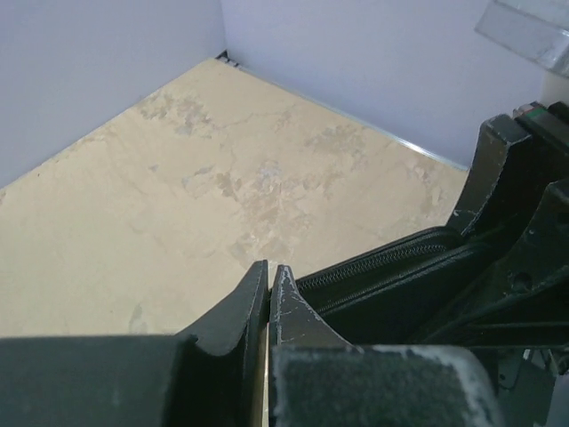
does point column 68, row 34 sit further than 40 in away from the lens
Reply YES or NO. NO
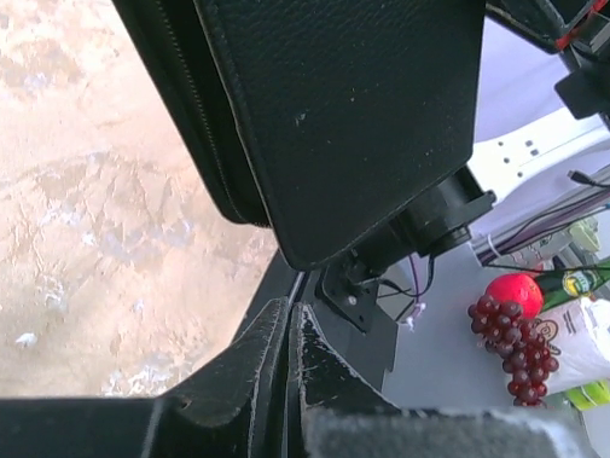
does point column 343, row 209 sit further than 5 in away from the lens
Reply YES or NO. YES
